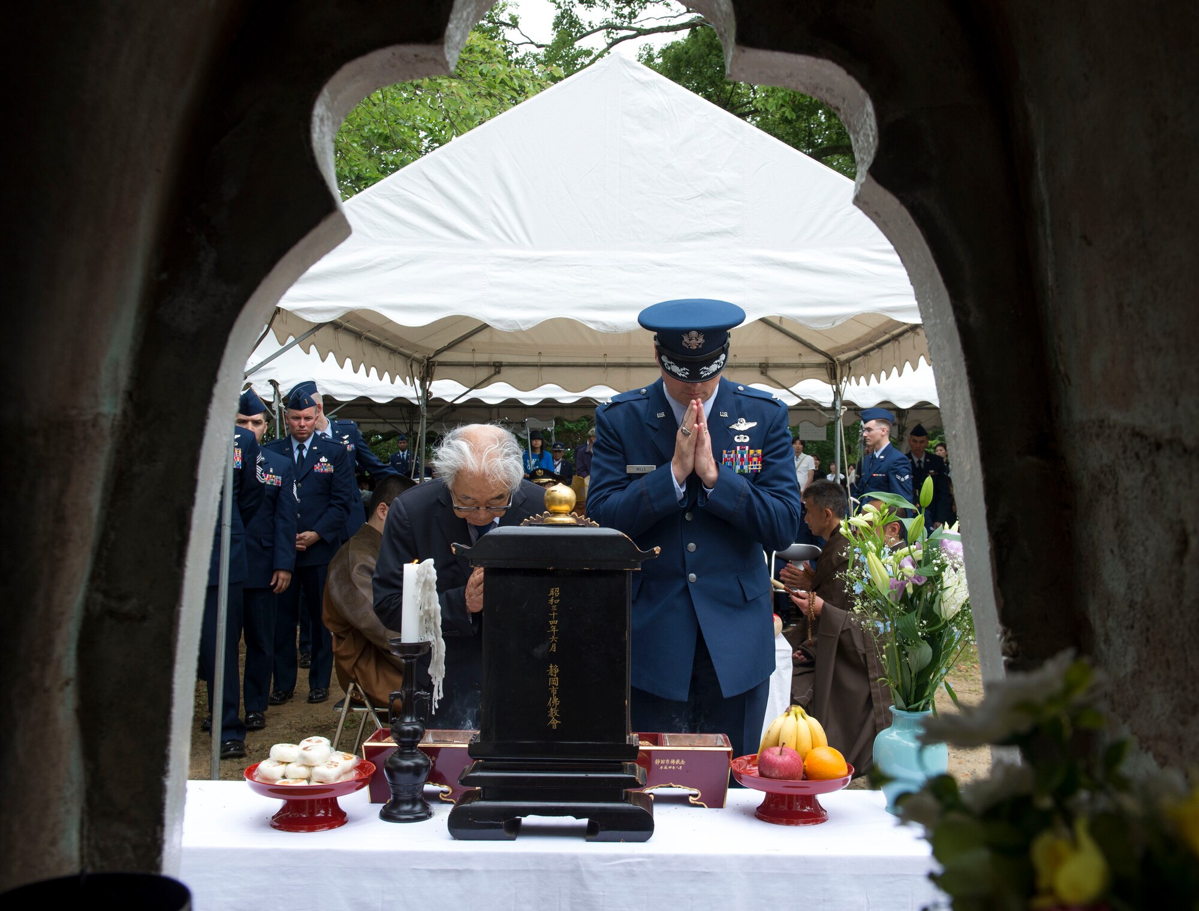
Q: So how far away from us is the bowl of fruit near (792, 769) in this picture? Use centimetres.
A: The depth is 259.7 centimetres.
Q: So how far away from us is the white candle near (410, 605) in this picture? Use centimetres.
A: The depth is 268.5 centimetres.
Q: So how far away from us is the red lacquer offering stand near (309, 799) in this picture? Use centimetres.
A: The depth is 256.9 centimetres.
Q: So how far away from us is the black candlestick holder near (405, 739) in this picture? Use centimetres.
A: The depth is 263.4 centimetres.
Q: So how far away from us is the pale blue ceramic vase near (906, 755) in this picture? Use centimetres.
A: The depth is 277.0 centimetres.
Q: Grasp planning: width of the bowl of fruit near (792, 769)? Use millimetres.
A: Probably around 221 millimetres.
